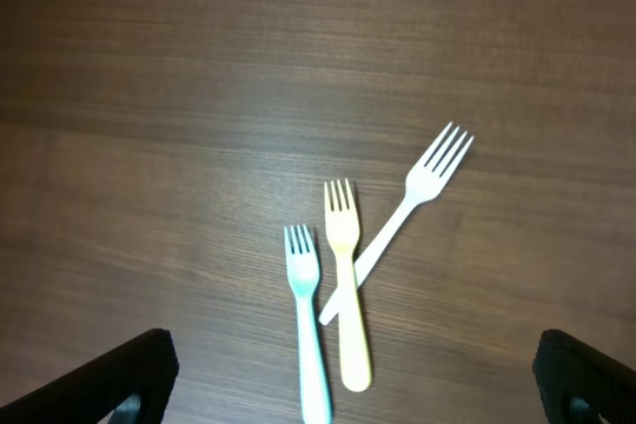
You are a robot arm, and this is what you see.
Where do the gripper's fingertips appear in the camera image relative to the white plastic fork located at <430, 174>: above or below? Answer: Below.
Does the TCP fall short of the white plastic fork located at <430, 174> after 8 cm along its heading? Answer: Yep.
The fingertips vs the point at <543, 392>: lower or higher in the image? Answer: Higher.
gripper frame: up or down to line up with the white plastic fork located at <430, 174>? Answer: Down.
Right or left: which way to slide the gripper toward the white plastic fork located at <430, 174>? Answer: Right.
